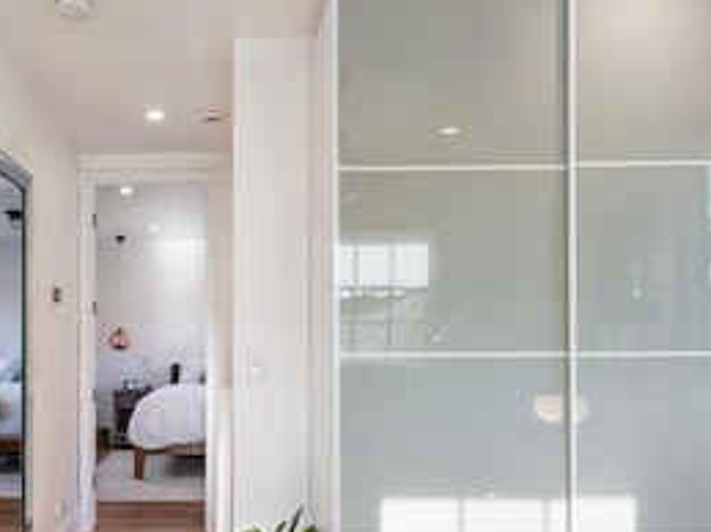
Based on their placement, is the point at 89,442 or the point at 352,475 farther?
the point at 89,442

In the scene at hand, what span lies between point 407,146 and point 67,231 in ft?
8.83

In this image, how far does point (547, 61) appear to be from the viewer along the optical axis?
268 cm

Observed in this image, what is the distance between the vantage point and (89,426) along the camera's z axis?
4.79 meters

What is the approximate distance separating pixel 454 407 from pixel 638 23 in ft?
4.41

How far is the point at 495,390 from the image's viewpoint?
2570 millimetres

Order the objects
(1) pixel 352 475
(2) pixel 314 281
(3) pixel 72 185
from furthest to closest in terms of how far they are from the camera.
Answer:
(3) pixel 72 185 → (2) pixel 314 281 → (1) pixel 352 475

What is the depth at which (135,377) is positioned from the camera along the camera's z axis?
8.91m

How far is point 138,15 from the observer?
286 cm

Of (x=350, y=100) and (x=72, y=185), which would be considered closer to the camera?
(x=350, y=100)

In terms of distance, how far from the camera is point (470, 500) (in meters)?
2.52

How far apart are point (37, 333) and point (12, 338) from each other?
1.21ft

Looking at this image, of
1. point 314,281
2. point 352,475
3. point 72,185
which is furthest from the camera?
point 72,185

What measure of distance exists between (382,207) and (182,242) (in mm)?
7080

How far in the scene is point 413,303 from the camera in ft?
8.39

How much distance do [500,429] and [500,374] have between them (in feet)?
0.59

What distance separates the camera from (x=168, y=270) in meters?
9.21

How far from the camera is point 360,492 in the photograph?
8.09 feet

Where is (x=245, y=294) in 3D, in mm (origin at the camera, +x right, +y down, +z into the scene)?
(-471, 124, 3096)

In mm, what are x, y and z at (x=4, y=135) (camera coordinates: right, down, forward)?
(-1594, -599, 3202)

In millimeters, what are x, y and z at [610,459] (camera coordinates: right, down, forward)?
(783, 634, 2591)

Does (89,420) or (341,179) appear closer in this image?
(341,179)

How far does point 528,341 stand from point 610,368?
0.26m
